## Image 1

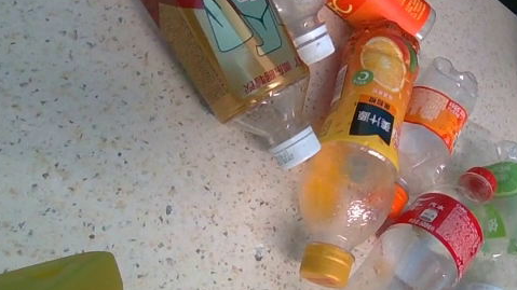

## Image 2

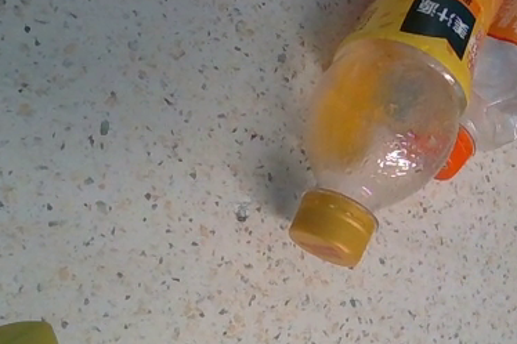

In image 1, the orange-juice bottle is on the right.
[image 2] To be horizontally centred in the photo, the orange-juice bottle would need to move left.
